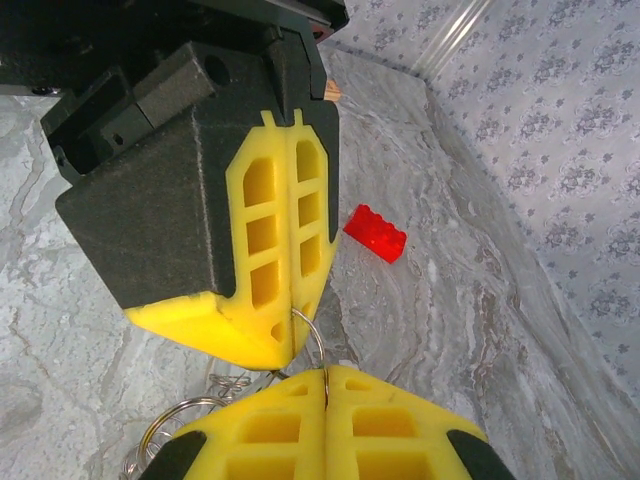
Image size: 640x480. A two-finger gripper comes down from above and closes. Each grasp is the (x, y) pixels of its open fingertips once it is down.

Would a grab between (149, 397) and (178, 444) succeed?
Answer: Yes

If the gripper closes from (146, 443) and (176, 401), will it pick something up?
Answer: No

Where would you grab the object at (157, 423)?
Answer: [[151, 400], [178, 438]]

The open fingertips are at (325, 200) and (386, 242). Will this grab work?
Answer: No

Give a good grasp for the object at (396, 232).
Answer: [[338, 220], [400, 264]]

